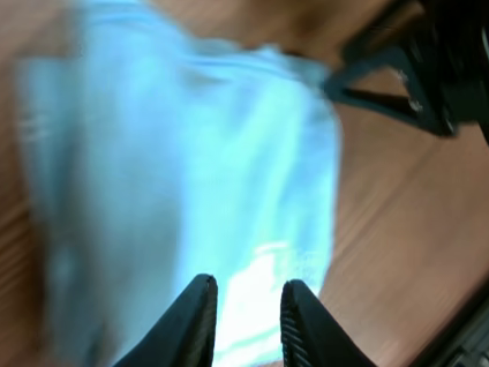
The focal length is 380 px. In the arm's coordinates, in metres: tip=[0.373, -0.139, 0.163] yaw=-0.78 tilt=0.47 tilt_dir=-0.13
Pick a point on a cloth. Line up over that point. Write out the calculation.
Cloth: at (179, 135)
Going straight down, the gripper lands at: (156, 170)
Offset right in the image ≈ 0.016 m
Offset up in the image ≈ 0.023 m
Image right, in the arm's axes = (cos(yaw), sin(yaw)) = (cos(-0.78), sin(-0.78)) = (0.711, -0.703)
Image up, in the arm's axes = (-sin(yaw), cos(yaw)) = (0.703, 0.711)
Move = offset right × image right + offset up × image up = 0.016 × (0.711, -0.703) + 0.023 × (0.703, 0.711) = (0.028, 0.005) m
Target = tip + move = (0.373, -0.139) + (0.028, 0.005) = (0.401, -0.134) m
Distance to move = √(0.028² + 0.005²) = 0.028 m
Lined up before the move (within 0.02 m)? 0.028 ≥ 0.02, so no
